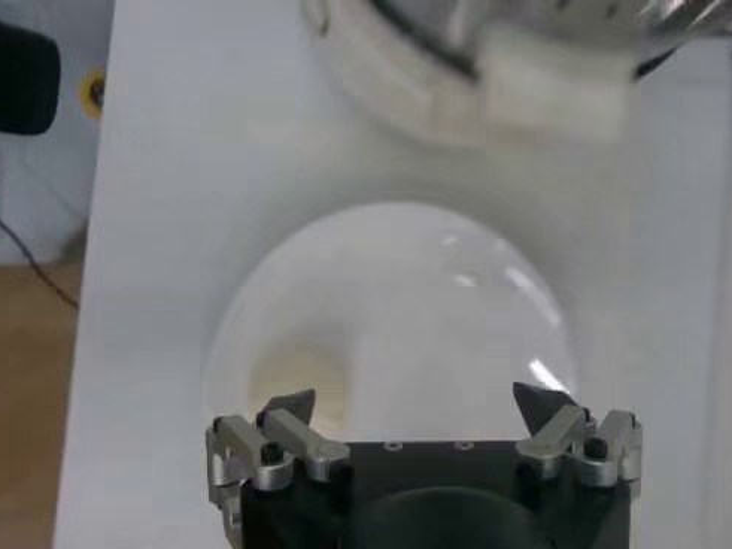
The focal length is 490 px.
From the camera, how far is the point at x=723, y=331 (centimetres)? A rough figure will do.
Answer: 48 cm
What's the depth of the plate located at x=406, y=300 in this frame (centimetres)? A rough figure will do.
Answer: 42 cm
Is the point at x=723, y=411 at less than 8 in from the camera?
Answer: no
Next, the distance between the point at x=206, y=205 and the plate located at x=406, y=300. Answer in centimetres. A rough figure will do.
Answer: 18 cm
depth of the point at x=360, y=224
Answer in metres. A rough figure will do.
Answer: 0.40 m
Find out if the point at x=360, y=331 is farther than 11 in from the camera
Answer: yes
